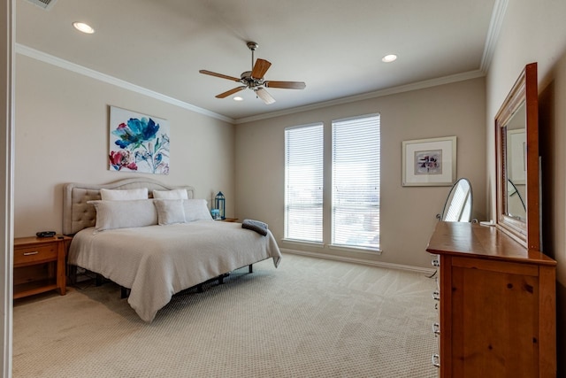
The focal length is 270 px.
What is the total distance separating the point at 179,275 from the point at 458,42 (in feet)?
12.1

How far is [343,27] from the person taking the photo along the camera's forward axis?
2.55 m

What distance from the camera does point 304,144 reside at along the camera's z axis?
500cm

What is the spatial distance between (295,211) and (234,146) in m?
2.06

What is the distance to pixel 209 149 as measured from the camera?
209 inches

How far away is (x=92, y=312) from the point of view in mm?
2566

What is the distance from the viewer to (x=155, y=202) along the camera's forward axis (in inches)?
152

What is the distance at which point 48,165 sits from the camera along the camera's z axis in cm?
319

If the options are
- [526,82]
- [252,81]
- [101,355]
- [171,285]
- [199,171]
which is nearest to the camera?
[526,82]

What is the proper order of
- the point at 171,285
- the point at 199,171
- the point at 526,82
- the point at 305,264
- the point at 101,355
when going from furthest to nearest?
the point at 199,171 → the point at 305,264 → the point at 171,285 → the point at 101,355 → the point at 526,82

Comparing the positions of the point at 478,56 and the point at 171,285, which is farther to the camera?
the point at 478,56

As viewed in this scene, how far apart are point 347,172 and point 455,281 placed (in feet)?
11.3

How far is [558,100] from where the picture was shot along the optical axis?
117 cm

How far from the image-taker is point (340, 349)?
6.57ft

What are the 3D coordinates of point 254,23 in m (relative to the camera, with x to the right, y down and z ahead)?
(-0.27, -1.54, 2.49)

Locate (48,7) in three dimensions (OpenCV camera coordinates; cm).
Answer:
(-198, -153, 225)

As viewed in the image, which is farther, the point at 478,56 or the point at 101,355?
the point at 478,56

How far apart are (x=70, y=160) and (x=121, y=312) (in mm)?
2093

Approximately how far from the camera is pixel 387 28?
101 inches

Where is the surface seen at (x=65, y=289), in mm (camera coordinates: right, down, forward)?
(-2470, 1142, 3021)

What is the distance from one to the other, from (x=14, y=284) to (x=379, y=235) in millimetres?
4649

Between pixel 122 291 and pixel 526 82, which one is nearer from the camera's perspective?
pixel 526 82

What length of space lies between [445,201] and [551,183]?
2.63 metres
